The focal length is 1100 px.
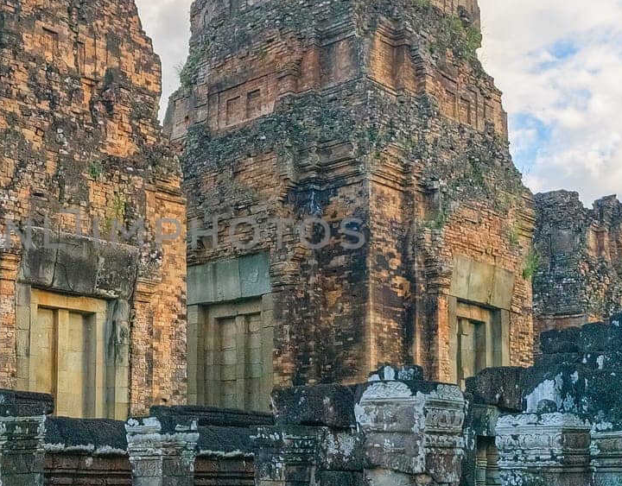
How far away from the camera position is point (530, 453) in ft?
22.7

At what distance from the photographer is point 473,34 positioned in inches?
914

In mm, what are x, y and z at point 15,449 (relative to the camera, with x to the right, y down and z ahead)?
(-2097, 1473, 7647)

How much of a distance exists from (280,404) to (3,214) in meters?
5.64

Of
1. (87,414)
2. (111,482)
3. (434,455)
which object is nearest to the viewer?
(434,455)

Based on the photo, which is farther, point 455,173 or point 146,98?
point 455,173

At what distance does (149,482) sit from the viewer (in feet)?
29.4

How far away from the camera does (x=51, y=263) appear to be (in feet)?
48.0

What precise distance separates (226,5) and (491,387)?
578 inches

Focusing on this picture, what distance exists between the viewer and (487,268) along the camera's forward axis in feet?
70.4

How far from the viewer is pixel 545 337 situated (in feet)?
35.1

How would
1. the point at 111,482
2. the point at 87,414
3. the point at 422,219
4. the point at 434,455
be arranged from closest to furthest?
the point at 434,455
the point at 111,482
the point at 87,414
the point at 422,219

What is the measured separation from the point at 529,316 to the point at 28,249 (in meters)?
11.7

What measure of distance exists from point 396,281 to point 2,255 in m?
7.70

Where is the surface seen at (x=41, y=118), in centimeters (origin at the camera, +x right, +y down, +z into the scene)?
(-374, -173, 1493)

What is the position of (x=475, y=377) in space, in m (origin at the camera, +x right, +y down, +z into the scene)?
(1.51, 1.25, 10.55)

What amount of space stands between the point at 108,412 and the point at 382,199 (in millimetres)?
6519

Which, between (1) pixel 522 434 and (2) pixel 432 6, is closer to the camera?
(1) pixel 522 434

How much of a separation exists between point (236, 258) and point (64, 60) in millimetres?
5645

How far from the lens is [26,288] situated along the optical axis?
47.2 ft

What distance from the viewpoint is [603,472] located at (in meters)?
7.61

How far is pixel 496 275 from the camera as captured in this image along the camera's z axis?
71.2 feet
